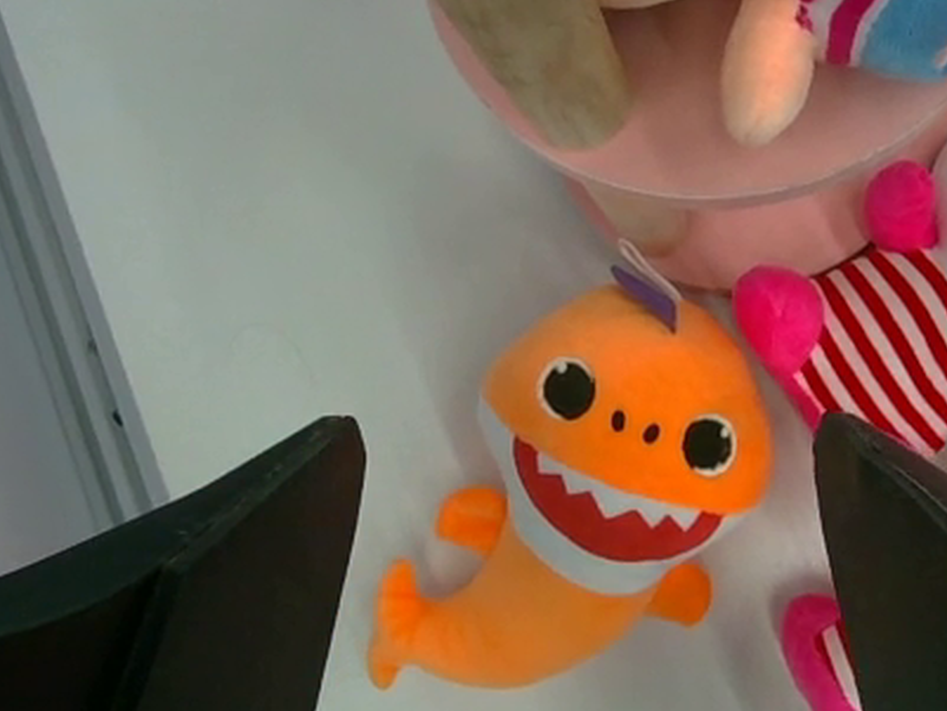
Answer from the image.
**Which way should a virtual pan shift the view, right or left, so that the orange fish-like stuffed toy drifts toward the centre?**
right

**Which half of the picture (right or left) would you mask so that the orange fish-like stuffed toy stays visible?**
left

